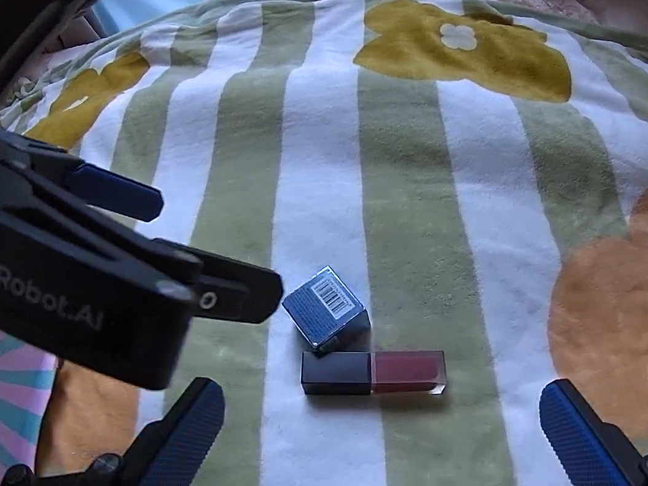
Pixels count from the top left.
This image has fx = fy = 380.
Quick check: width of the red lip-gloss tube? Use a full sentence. The estimated width of the red lip-gloss tube is 24 millimeters.
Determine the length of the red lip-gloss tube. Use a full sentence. The maximum extent of the red lip-gloss tube is roughly 82 millimeters.
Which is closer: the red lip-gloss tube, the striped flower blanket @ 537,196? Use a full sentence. Looking at the red lip-gloss tube and the striped flower blanket, the camera sits closer to the red lip-gloss tube.
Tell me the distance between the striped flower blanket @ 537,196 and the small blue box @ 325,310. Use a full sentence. The striped flower blanket @ 537,196 and the small blue box @ 325,310 sit about 186 millimeters from each other.
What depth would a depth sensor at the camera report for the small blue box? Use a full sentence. The distance from the camera to the small blue box is 215 millimeters.
